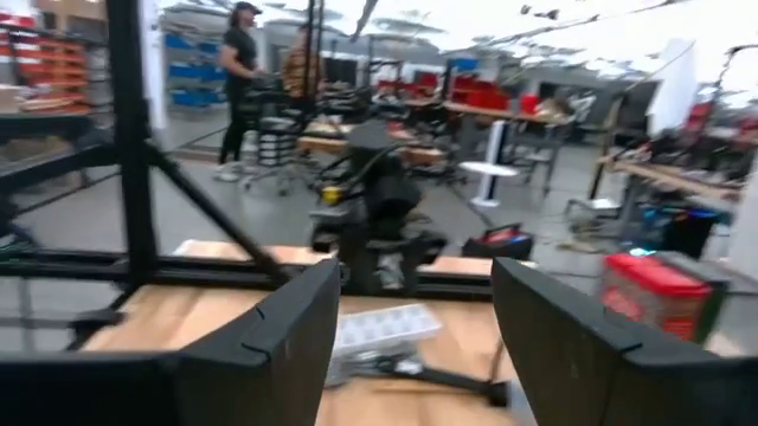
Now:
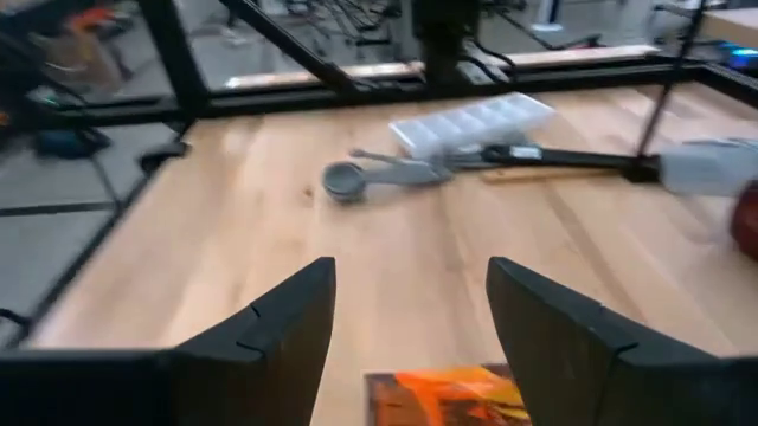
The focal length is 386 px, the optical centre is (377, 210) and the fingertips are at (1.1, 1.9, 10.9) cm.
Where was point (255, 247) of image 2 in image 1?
out of view
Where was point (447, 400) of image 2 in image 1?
out of view
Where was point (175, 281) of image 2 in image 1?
out of view
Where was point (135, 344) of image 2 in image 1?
out of view
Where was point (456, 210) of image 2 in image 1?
[343, 416]
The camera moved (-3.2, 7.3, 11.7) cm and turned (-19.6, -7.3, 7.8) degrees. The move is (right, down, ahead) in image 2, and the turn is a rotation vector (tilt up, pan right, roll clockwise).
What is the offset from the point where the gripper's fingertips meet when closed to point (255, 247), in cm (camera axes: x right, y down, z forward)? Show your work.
Same point in image 1: out of view, so can't triangulate
Depth by eye: about 32.8 cm
Right of the camera = (x - centre x) * depth / focal length = (255 - 377) * 32.8 / 386 = -10.4 cm
Down from the camera = (y - centre y) * depth / focal length = (247 - 210) * 32.8 / 386 = 3.1 cm
From the fingertips = (right, down, depth) - fingertips = (-10.4, 3.1, 32.8) - (1.1, 1.9, 10.9) = (-11.5, 1.2, 21.9) cm
If I closed now, would that point be between the fingertips? no
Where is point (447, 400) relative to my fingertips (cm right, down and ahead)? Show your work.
Same point in image 1: out of view, so can't triangulate
Depth by eye: about 19.7 cm
Right of the camera = (x - centre x) * depth / focal length = (447 - 377) * 19.7 / 386 = 3.6 cm
Down from the camera = (y - centre y) * depth / focal length = (400 - 210) * 19.7 / 386 = 9.7 cm
From the fingertips = (right, down, depth) - fingertips = (3.6, 9.7, 19.7) - (1.1, 1.9, 10.9) = (2.5, 7.8, 8.8) cm
If I closed now, would that point be between the fingertips? no
